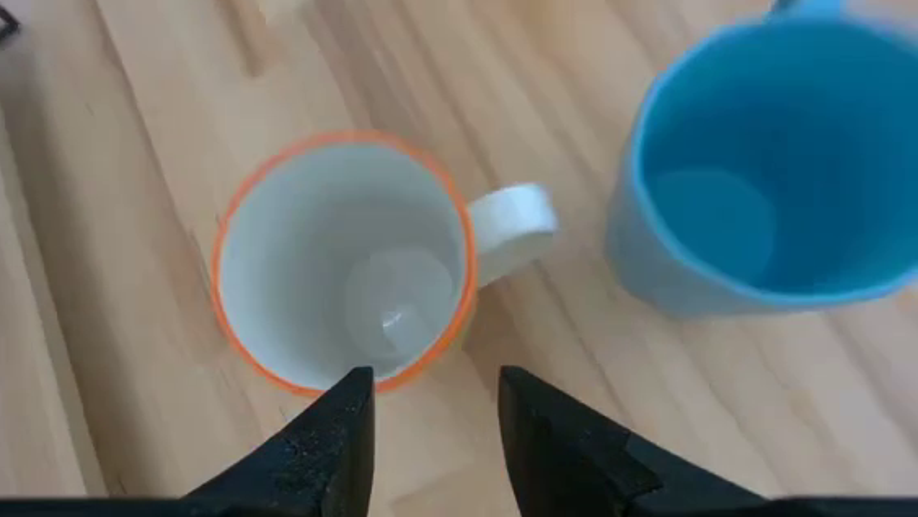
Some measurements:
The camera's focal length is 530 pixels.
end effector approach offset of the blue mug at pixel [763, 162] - 12cm
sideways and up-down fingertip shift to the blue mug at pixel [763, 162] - 14cm right, 3cm up
